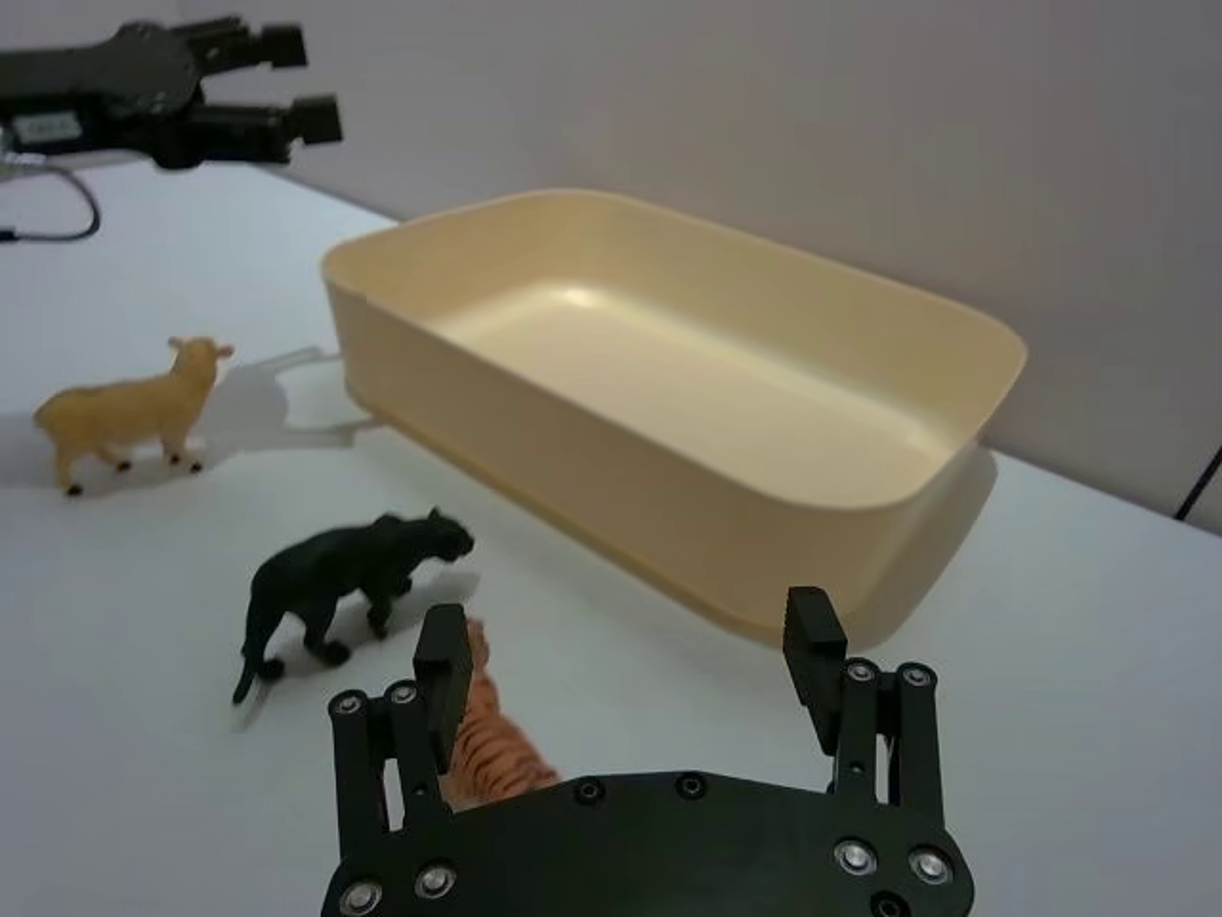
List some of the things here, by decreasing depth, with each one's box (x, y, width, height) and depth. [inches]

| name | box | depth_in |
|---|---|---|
| beige plastic bin | [325, 191, 700, 445] | 18.7 |
| yellow sheep figurine | [34, 336, 201, 161] | 13.7 |
| black panther figurine | [233, 508, 241, 197] | 10.7 |

